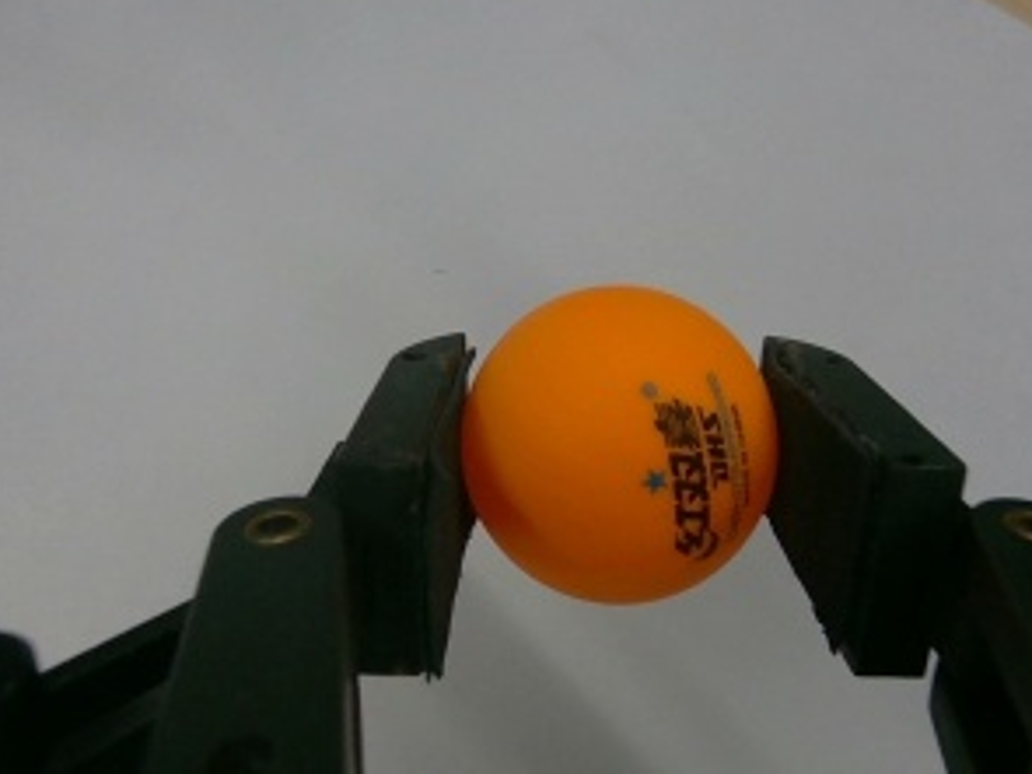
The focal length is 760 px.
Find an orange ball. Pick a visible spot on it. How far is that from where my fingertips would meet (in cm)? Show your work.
Where the fingertips would meet: pixel (611, 397), depth ≈ 11.2 cm
Orange ball: pixel (617, 429), depth ≈ 7.4 cm
Ahead = object depth - fingertip depth = 7.4 - 11.2 = -3.8 cm
Right of the fingertips ≈ -0.2 cm
Down from the fingertips ≈ 0.1 cm
Total distance = √(ahead² + right² + down²) = √((-3.8)² + (-0.2)² + 0.1²) = 3.8 cm
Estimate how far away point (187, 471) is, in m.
0.169
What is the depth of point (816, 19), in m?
0.268
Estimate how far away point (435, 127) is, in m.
0.224
